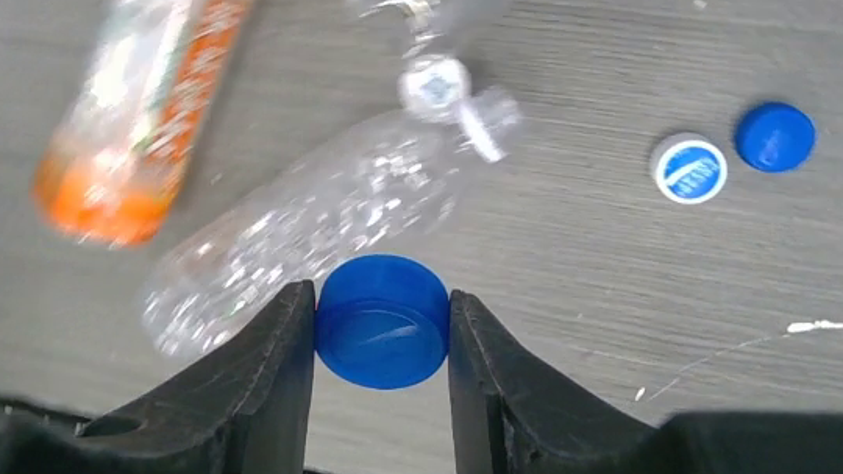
To slide the small white cap @ <686, 156> toward the blue cap @ <383, 307>, which way do I push it, right or left, from the camera's view? Answer: Left.
If this image were mirrored left-to-right, would the small white cap @ <686, 156> then be to the left or right of the blue cap @ <383, 307>? Answer: Left.
Should the photographer's focus distance for the blue cap @ <383, 307> be set farther or nearer compared with that for the small white cap @ <686, 156>? Answer: Nearer.
